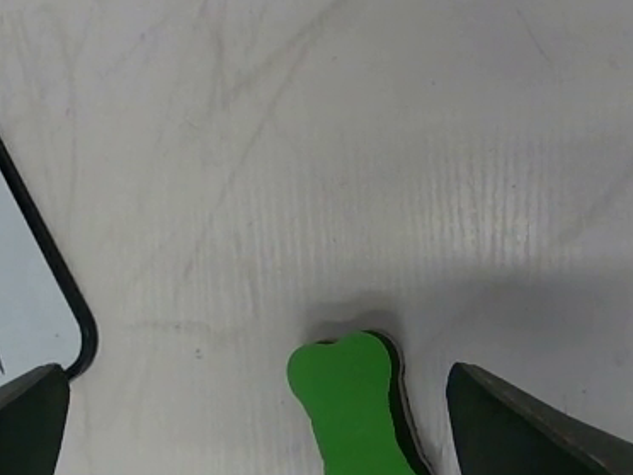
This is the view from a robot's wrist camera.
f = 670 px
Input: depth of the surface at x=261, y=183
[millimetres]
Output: 267
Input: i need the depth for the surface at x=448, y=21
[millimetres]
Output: 241
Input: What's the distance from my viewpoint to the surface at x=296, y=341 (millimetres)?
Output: 263
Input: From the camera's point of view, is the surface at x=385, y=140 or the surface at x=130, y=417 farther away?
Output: surface at x=130, y=417
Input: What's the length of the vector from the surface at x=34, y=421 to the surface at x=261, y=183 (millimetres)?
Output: 157
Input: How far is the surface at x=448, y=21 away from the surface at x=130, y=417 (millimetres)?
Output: 211
